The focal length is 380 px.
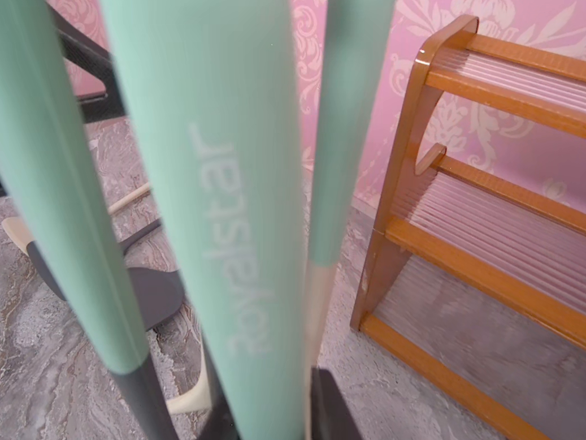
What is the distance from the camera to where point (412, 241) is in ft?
1.098

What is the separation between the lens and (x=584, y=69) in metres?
0.272

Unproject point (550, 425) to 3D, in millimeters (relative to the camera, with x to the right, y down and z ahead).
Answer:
(245, 180, 399)

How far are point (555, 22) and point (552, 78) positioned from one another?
13.3 cm

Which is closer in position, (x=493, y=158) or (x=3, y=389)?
(x=3, y=389)

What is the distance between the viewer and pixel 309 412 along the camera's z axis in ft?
0.261

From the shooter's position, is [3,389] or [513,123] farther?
[513,123]

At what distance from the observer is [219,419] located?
3.09 inches

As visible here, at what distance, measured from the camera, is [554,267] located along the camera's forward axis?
0.334 m

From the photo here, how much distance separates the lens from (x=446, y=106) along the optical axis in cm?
46.5

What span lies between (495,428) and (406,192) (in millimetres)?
222

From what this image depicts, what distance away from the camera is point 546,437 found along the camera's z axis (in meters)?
0.370

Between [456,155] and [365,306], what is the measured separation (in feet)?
0.720

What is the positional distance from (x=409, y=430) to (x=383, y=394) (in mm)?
35

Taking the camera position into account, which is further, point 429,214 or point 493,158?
point 493,158

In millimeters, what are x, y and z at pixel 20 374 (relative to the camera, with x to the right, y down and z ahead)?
(-276, 143, 389)

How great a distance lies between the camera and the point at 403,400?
15.98 inches
